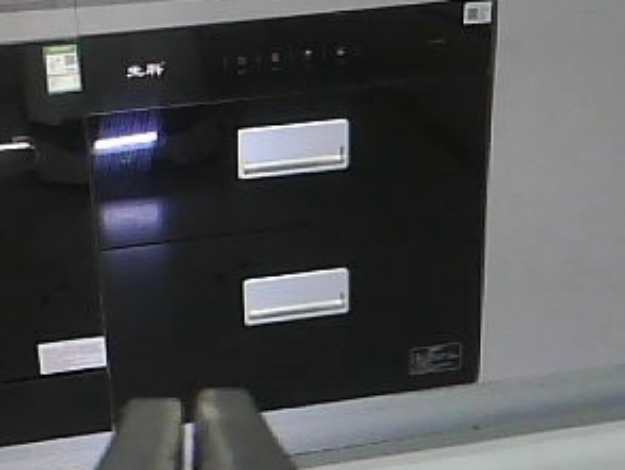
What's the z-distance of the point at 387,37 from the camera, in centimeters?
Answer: It's about 149.6 centimeters away.
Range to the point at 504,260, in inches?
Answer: Roughly 66.7 inches from the viewpoint.
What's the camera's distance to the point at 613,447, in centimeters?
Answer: The camera is 179.9 centimeters from the point at 613,447.
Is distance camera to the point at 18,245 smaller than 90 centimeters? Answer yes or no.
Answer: no
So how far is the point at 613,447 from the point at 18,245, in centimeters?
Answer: 100.9 centimeters
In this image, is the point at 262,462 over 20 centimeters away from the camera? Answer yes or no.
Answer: no
